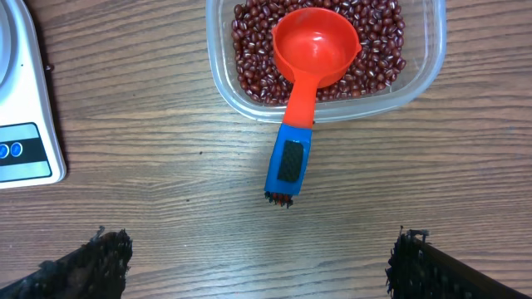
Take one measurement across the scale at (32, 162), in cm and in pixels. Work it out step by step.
Actual size: about 15.7 cm
Edge pixels: (32, 22), (32, 184)
Size in pixels = 184 - 22 = 162 px
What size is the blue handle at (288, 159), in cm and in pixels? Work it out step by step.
Actual size: about 4.3 cm
Edge pixels: (282, 193), (295, 128)
Size in pixels = sqrt((295 - 282)^2 + (193 - 128)^2) = 66 px
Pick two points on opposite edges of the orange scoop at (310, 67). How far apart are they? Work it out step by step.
Actual size: about 5.3 cm
Edge pixels: (273, 44), (333, 82)
Size in pixels = sqrt((333 - 273)^2 + (82 - 44)^2) = 71 px
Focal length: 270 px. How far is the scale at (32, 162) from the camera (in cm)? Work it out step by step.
Depth = focal length * actual size / size in pixels = 270 * 15.7 / 162 = 26.2 cm
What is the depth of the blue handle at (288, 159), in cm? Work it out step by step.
Depth = focal length * actual size / size in pixels = 270 * 4.3 / 66 = 17.6 cm
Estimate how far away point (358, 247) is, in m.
0.27
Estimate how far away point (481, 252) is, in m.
0.26
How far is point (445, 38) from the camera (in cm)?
17.8
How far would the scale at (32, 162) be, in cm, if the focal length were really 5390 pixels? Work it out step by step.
Depth = focal length * actual size / size in pixels = 5390 * 15.7 / 162 = 522.4 cm
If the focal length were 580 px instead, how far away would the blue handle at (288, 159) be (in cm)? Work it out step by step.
Depth = focal length * actual size / size in pixels = 580 * 4.3 / 66 = 37.8 cm
